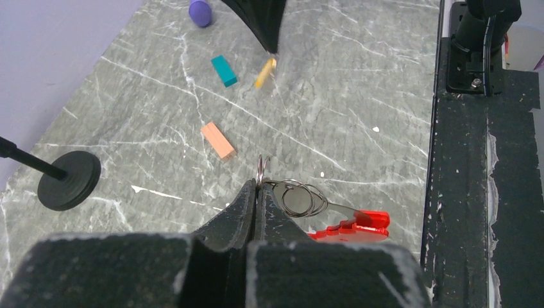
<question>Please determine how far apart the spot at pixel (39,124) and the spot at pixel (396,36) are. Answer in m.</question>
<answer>0.716 meters</answer>
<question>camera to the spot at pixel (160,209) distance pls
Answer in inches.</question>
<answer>16.7 inches</answer>
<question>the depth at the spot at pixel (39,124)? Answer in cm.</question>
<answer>56.2 centimeters</answer>
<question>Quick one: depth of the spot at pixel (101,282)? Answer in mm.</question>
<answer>31 millimeters</answer>
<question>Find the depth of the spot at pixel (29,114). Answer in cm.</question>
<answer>54.4 centimeters</answer>
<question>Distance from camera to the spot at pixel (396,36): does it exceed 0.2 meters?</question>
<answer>Yes</answer>
